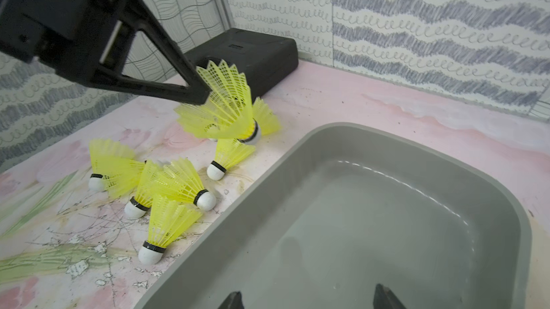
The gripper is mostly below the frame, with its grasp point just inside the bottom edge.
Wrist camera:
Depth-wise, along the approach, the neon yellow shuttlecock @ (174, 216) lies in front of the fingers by 16.3 centimetres.
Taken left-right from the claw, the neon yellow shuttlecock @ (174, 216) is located 16.8 centimetres left.
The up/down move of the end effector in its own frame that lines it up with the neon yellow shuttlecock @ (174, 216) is 7.9 centimetres down.
